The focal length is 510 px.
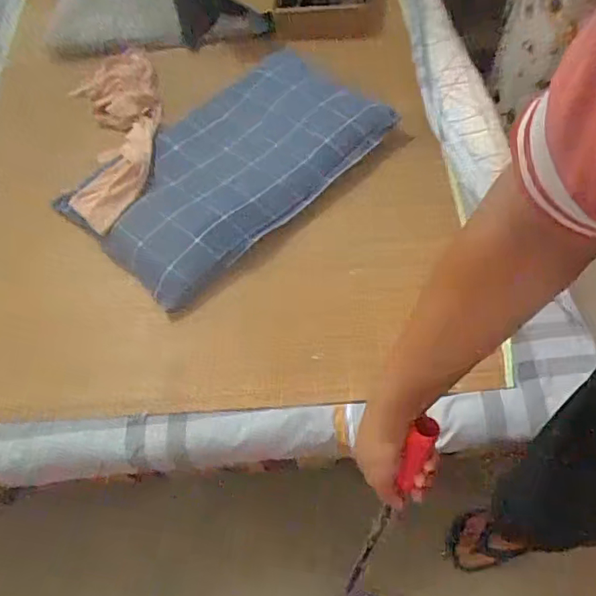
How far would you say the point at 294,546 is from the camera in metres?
1.17

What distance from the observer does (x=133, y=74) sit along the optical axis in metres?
1.31

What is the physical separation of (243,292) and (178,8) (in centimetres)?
84.4

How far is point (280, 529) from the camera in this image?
1.17 metres

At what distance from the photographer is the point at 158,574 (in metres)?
1.09

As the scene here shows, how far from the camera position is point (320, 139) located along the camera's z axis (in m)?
1.12

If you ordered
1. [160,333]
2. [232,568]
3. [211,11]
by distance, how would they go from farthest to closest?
[211,11] → [232,568] → [160,333]

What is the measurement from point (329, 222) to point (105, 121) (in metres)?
0.64

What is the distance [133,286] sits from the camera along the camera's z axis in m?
1.02

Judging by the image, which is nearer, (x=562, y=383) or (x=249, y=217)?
(x=562, y=383)

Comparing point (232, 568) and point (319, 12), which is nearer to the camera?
point (232, 568)

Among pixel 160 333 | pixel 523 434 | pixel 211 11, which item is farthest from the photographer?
pixel 211 11

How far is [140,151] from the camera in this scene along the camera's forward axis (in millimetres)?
1114

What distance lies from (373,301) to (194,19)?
0.92m

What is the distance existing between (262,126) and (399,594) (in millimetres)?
1061

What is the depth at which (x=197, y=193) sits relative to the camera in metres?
1.06

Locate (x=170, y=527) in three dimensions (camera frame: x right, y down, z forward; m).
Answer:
(-0.277, 0.499, 1.121)

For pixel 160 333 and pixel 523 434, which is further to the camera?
pixel 160 333

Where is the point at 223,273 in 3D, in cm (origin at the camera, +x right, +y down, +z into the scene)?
(-14.6, -4.8, 101.4)

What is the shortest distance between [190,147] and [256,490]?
78.9cm

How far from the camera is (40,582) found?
1.01 m

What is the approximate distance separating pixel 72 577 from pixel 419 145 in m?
1.20

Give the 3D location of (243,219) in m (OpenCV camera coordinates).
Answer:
(-0.109, -0.157, 1.026)
